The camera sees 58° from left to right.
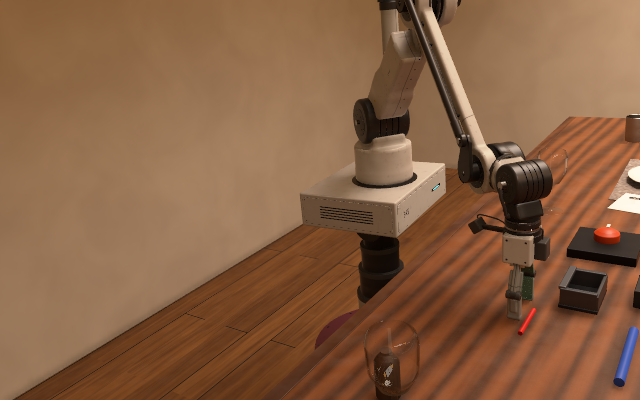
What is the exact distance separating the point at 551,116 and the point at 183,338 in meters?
2.88

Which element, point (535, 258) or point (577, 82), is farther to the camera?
point (577, 82)

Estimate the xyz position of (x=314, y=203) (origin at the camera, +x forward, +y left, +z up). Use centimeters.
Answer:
(164.9, 1.6, -1.0)

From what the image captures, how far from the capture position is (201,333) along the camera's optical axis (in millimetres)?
2574

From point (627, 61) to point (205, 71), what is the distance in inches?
102.99

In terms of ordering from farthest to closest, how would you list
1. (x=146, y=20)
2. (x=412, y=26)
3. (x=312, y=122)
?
(x=312, y=122) > (x=146, y=20) > (x=412, y=26)

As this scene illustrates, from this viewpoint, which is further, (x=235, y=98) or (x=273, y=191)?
(x=273, y=191)

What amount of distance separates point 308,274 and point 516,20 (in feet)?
7.56

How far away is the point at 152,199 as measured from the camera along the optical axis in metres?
2.70

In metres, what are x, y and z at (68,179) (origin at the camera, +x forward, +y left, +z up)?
(2.336, 1.009, 0.082)

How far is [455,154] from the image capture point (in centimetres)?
449.9

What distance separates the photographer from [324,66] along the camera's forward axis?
3.73 meters

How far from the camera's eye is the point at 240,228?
127.26 inches

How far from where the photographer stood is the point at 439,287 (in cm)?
123.6

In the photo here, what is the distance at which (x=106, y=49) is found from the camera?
241.4 cm

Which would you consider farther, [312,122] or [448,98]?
[312,122]

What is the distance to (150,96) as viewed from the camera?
2.62 metres

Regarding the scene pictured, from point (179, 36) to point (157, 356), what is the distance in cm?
144.8

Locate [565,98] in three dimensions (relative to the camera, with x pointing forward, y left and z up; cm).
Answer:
(392.1, -165.2, 68.3)

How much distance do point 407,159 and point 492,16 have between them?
9.162 ft

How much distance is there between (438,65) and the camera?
1.19 meters

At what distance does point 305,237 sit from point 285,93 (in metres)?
0.86

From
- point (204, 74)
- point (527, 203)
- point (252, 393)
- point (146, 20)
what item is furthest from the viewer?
point (204, 74)
